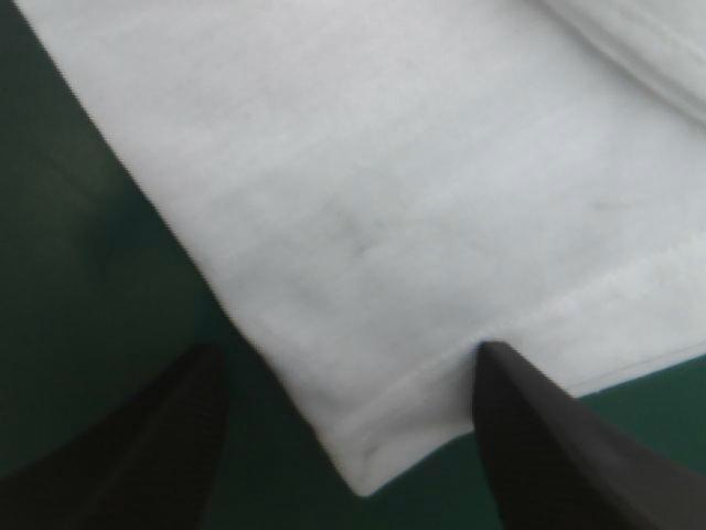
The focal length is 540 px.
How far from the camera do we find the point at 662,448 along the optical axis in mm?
138

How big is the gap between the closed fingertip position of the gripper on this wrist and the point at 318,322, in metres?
0.015

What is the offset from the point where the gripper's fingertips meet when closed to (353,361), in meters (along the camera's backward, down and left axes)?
(-0.006, -0.003, 0.000)

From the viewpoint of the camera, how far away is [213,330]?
0.400 feet

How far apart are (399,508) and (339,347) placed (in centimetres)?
5.4

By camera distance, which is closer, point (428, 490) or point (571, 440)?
point (571, 440)

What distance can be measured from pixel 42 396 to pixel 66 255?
38 millimetres

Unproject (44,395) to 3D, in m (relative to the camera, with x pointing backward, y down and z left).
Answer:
(-0.126, 0.036, 0.070)

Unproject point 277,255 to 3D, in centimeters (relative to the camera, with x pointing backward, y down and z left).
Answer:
(-11.4, 0.4, 1.5)

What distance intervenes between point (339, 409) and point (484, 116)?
75 mm

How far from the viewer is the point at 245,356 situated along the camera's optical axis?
124 millimetres

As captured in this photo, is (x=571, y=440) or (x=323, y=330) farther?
(x=323, y=330)

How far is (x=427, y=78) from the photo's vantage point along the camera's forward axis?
0.100m

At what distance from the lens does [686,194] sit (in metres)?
0.112

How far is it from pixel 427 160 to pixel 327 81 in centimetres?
2.5

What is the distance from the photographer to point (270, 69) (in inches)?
3.89

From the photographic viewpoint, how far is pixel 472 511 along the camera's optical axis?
0.147 metres

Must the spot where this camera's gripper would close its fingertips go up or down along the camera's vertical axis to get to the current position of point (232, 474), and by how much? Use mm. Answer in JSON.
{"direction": "down", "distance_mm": 28}

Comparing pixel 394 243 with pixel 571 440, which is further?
pixel 394 243

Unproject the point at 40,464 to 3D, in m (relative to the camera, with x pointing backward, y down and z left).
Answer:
(-0.073, 0.030, 0.041)

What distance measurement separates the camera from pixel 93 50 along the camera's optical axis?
0.096 metres

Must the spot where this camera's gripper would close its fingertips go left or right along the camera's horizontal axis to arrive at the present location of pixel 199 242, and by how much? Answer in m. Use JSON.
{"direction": "left", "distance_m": 0.032}

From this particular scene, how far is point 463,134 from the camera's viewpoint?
105 mm

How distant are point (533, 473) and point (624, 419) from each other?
5.9 centimetres

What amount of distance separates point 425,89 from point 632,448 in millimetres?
67
